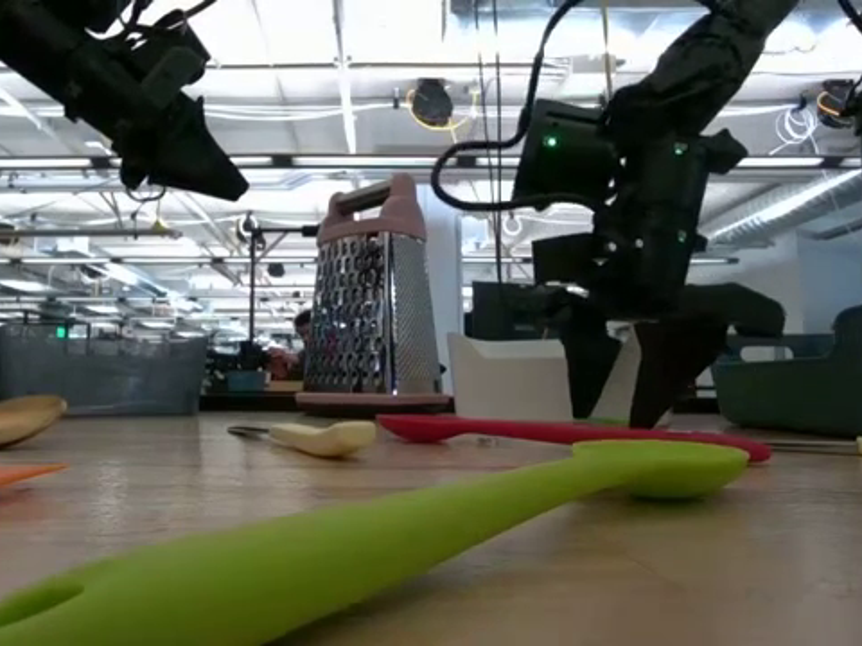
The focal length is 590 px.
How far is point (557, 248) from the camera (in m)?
0.373
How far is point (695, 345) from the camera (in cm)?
35.1
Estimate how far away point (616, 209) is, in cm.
41.8
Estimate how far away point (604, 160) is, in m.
0.402
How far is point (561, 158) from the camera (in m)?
0.408
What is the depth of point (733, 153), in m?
0.397
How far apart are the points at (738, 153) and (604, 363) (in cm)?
16.9
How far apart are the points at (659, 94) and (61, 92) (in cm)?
42.3
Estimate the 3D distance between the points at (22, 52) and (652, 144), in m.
0.450
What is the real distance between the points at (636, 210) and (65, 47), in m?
0.421
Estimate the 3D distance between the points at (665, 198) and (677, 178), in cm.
1.6
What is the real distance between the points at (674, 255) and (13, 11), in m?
0.485
